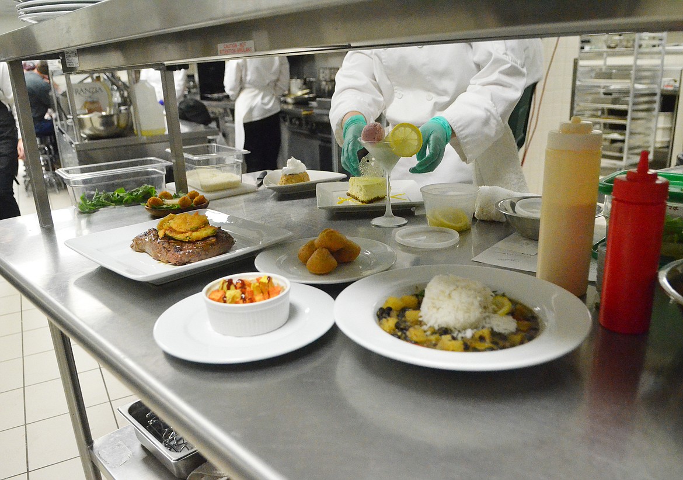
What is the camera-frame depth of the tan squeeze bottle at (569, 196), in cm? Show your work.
Opposite edges: (576, 116), (562, 287)
Real size parallel to the image plane ≈ 29.0 cm
Size in pixels = √((576 − 562)² + (287 − 116)²) = 172 px
Focal length ≈ 540 px
Distance = focal length × real size ÷ size in pixels = 540 × 29.0 ÷ 172 = 91.0 cm
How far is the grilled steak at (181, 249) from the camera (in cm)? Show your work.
Opposite edges: (130, 245), (233, 245)
Real size parallel to the image plane ≈ 22.9 cm
Size in pixels = 233 − 130 = 103 px
Distance = focal length × real size ÷ size in pixels = 540 × 22.9 ÷ 103 = 120.1 cm
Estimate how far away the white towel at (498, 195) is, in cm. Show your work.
Opposite edges: (477, 194), (530, 194)
Real size parallel to the image plane ≈ 14.5 cm
Size in pixels = 530 − 477 = 53 px
Distance = focal length × real size ÷ size in pixels = 540 × 14.5 ÷ 53 = 147.7 cm
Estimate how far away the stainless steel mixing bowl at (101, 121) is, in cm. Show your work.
Opposite edges: (79, 129), (132, 119)
Real size parallel to the image plane ≈ 32.6 cm
Size in pixels = √((132 − 79)² + (129 − 119)²) = 54 px
Distance = focal length × real size ÷ size in pixels = 540 × 32.6 ÷ 54 = 326.0 cm
